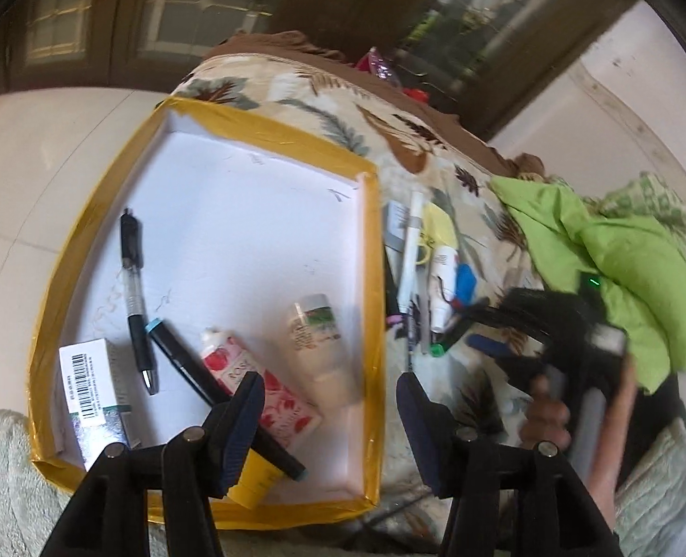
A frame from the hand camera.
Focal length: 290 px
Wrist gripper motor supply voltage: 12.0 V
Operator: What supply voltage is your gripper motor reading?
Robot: 12.0 V
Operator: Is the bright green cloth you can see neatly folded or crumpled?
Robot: Crumpled
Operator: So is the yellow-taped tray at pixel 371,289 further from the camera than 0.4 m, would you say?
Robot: No.
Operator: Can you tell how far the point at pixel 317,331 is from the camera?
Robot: Its depth is about 0.187 m.
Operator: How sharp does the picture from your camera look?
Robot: Somewhat soft and blurry
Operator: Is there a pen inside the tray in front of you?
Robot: Yes, there is.
